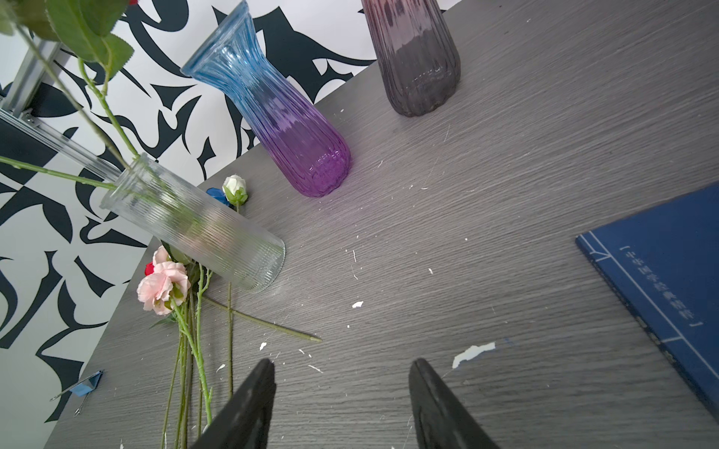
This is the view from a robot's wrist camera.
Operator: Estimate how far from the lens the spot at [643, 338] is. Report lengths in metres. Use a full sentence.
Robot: Looking through the camera, the spot at [643, 338] is about 0.148 metres away.
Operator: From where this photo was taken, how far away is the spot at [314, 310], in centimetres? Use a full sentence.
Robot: The estimated depth of the spot at [314, 310] from the camera is 29.4 centimetres.
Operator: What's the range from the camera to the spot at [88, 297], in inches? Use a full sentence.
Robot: In this image, the depth of the spot at [88, 297] is roughly 26.7 inches.
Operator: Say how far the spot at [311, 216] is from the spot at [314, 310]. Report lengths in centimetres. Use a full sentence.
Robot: The distance of the spot at [311, 216] from the spot at [314, 310] is about 14.6 centimetres.
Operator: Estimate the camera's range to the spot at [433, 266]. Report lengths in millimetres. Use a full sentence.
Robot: Seen from the camera, the spot at [433, 266] lies at a depth of 241 millimetres.
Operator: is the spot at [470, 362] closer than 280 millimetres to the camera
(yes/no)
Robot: yes
